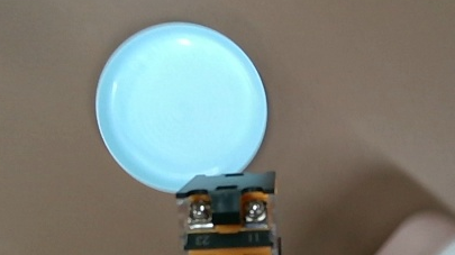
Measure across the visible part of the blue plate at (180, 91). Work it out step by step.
Real size ≈ 18.4 cm
Opposite edges: (99, 128), (260, 79)
Apparent size = √((260 − 99)² + (128 − 79)²) = 168 px
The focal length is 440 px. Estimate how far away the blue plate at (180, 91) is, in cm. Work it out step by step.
Depth = focal length × real size / apparent size = 440 × 18.4 / 168 = 48.2 cm
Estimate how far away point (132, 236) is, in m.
0.52
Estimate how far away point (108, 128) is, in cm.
48.0
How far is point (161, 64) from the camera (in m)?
0.48
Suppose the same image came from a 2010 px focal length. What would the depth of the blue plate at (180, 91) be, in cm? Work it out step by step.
Depth = focal length × real size / apparent size = 2010 × 18.4 / 168 = 220.1 cm
